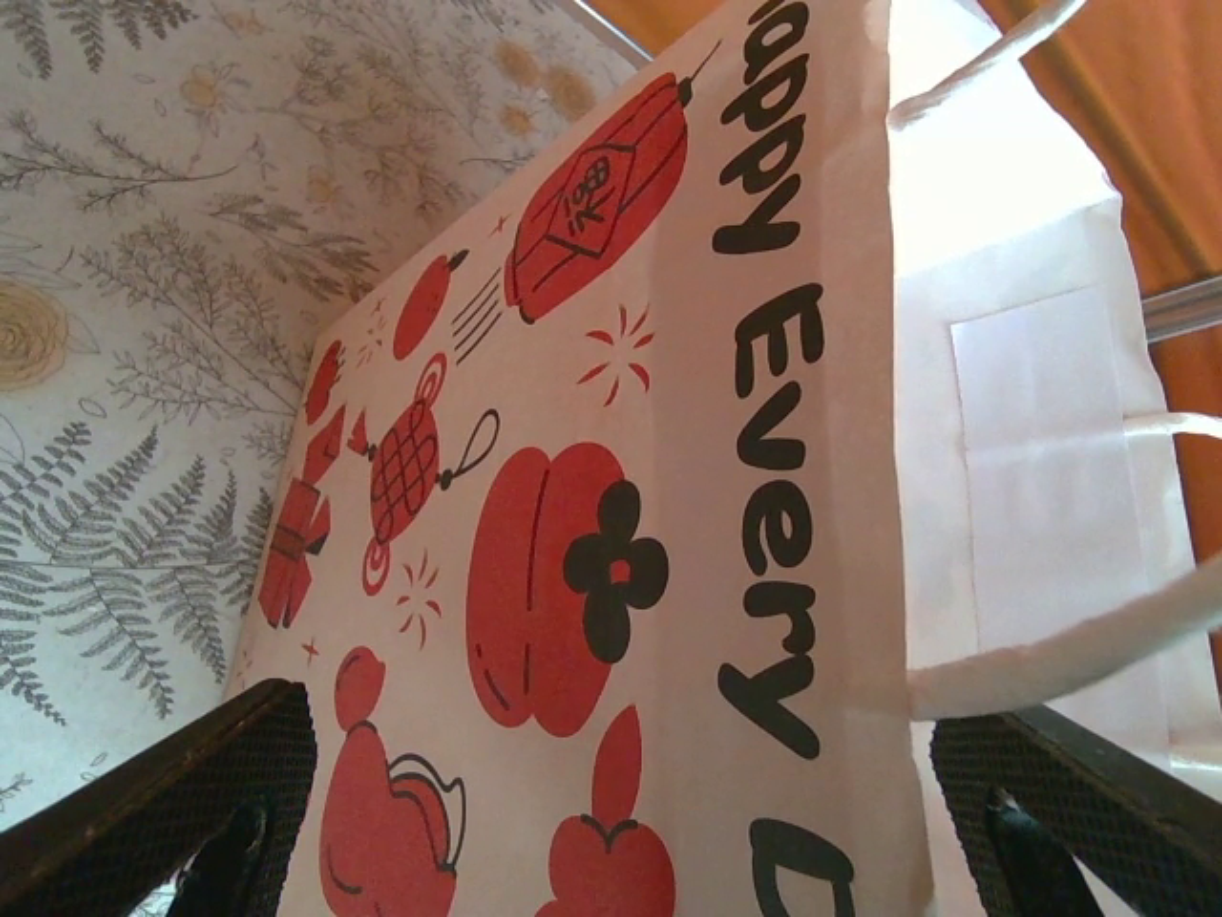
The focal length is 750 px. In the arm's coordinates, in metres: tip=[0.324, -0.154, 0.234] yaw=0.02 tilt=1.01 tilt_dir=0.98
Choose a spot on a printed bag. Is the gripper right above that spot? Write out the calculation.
Printed bag: at (631, 478)
Spot straight below the gripper: (188, 698)
Gap right in the image ~ 0.017 m
Gap up in the image ~ 0.038 m
Image right, in the arm's axes = (cos(yaw), sin(yaw)) = (cos(0.02), sin(0.02)) = (1.000, 0.020)
Image up, in the arm's axes = (-sin(yaw), cos(yaw)) = (-0.020, 1.000)
Move = gap right * image right + gap up * image up = 0.017 * (1.000, 0.020) + 0.038 * (-0.020, 1.000) = (0.016, 0.038) m
Target = tip + move = (0.324, -0.154) + (0.016, 0.038) = (0.340, -0.116) m
Distance to move = sqrt(0.016**2 + 0.038**2) = 0.041 m
Lined up (within 0.02 m)? 0.041 >= 0.02, so no
